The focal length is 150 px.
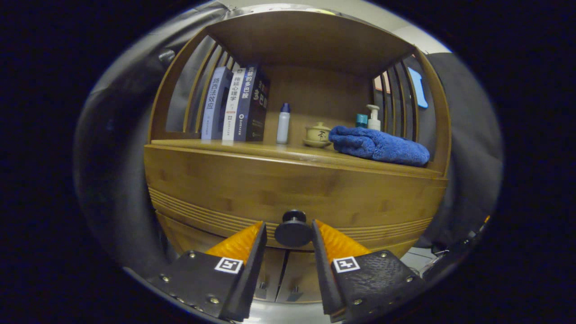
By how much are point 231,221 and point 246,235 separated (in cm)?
7.5

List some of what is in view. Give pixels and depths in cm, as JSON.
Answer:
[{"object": "cabinet", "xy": [292, 188], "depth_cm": 16.0}, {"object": "white bottle", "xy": [283, 123], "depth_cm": 40.1}, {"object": "small lidded pot", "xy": [318, 133], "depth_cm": 38.7}, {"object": "folded blue towel", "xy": [378, 144], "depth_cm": 18.4}]

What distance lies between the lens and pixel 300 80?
46.1cm

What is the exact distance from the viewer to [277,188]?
161 millimetres

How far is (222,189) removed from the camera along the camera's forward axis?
0.535 feet

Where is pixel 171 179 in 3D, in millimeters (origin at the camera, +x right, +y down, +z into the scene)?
(-182, 19, 167)

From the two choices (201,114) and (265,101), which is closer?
(201,114)

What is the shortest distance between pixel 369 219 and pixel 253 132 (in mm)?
376

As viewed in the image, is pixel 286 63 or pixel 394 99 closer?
pixel 394 99

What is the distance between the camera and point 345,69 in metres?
0.41

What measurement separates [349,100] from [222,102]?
1.430ft

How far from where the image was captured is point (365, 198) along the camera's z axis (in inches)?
6.30

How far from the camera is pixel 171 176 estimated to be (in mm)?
166

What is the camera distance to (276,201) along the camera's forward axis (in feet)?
0.53

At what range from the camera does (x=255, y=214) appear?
0.17 m

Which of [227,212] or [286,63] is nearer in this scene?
[227,212]

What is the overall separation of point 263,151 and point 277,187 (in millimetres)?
49

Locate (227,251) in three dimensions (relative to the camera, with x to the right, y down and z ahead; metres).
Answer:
(-0.045, 0.067, 0.079)
